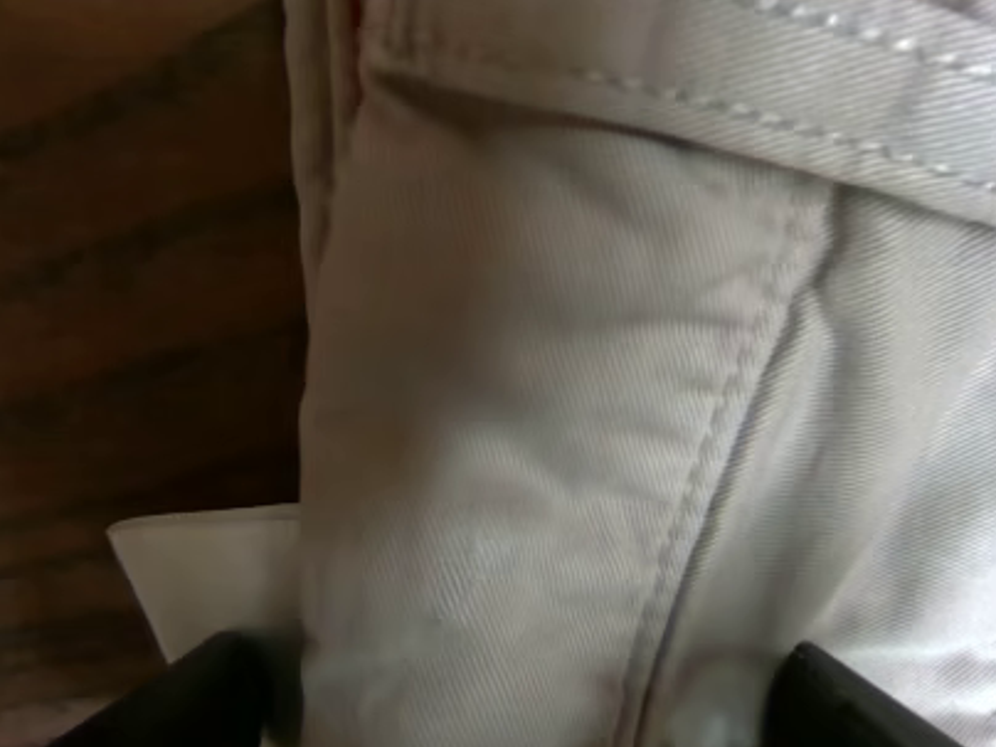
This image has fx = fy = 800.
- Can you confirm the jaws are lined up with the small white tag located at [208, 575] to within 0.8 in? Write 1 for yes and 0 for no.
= 0
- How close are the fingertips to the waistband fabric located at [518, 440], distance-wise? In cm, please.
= 3.6
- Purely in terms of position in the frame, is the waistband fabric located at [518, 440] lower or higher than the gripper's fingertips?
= higher
